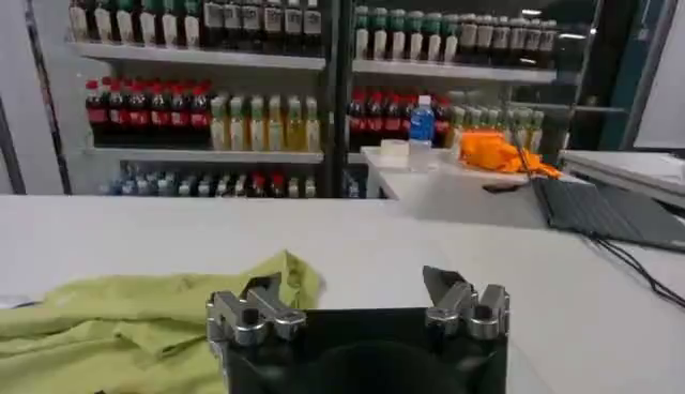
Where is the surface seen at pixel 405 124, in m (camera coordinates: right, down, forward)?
(0.237, -0.320, 1.444)

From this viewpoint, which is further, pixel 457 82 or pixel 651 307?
pixel 457 82

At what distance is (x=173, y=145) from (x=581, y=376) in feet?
4.59

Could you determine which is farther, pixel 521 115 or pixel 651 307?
pixel 521 115

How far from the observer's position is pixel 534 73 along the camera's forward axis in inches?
57.43

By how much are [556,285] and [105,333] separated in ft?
1.71

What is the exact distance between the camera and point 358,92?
140.8 cm

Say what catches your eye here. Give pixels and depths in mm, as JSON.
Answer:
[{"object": "shirt", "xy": [128, 320], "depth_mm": 347}]

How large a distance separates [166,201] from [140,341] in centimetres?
40.5

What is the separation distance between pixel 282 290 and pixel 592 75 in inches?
106.55

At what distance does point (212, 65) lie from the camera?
1.54m

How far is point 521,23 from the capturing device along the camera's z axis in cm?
141.1

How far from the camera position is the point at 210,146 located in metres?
1.38

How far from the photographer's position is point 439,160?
45.32 inches

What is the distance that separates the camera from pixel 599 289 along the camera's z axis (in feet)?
1.50

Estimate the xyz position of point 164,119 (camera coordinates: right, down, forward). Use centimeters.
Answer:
(-67.6, -31.1, 130.4)

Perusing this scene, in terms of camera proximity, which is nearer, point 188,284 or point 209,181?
point 188,284

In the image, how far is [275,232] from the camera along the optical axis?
1.866ft
